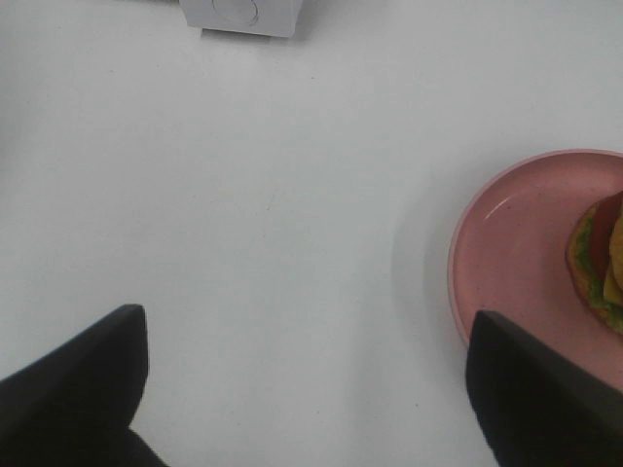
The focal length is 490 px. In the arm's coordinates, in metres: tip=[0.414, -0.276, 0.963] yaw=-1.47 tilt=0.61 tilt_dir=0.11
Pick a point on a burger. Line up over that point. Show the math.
Burger: at (596, 242)
Where the gripper would land: (304, 341)
Offset right in the image ≈ 0.188 m
Offset up in the image ≈ 0.062 m
Image right, in the arm's axes = (cos(yaw), sin(yaw)) = (cos(-1.47), sin(-1.47)) = (0.101, -0.995)
Image up, in the arm's axes = (-sin(yaw), cos(yaw)) = (0.995, 0.101)
Move = offset right × image right + offset up × image up = 0.188 × (0.101, -0.995) + 0.062 × (0.995, 0.101) = (0.081, -0.181) m
Target = tip + move = (0.414, -0.276) + (0.081, -0.181) = (0.495, -0.457) m
Length of the move = √(0.081² + (-0.181)²) = 0.198 m
Lined up before the move (within 0.02 m)? 0.198 ≥ 0.02, so no
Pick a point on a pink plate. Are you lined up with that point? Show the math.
Pink plate: at (507, 267)
Where the gripper would land: (304, 341)
Offset right in the image ≈ 0.143 m
Offset up in the image ≈ 0.051 m
Image right, in the arm's axes = (cos(yaw), sin(yaw)) = (cos(-1.47), sin(-1.47)) = (0.101, -0.995)
Image up, in the arm's axes = (-sin(yaw), cos(yaw)) = (0.995, 0.101)
Move = offset right × image right + offset up × image up = 0.143 × (0.101, -0.995) + 0.051 × (0.995, 0.101) = (0.065, -0.137) m
Target = tip + move = (0.414, -0.276) + (0.065, -0.137) = (0.479, -0.413) m
Length of the move = √(0.065² + (-0.137)²) = 0.152 m
Lined up (within 0.02 m)? 0.152 ≥ 0.02, so no
